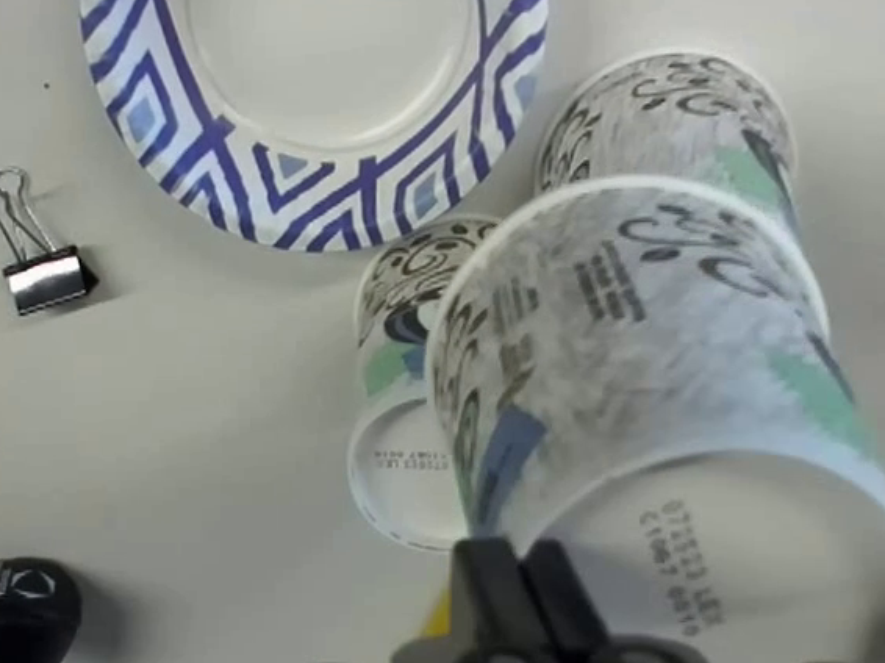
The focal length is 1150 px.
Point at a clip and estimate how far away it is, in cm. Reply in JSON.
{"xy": [47, 277], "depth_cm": 46.1}
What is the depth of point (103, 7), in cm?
37.7
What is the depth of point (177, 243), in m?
0.46
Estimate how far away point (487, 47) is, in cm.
37.7
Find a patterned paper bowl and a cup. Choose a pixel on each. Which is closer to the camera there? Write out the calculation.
Patterned paper bowl: pixel (311, 35), depth ≈ 40.2 cm
Cup: pixel (659, 438), depth ≈ 16.7 cm
Compare the depths: 16.7 < 40.2
Closer: cup
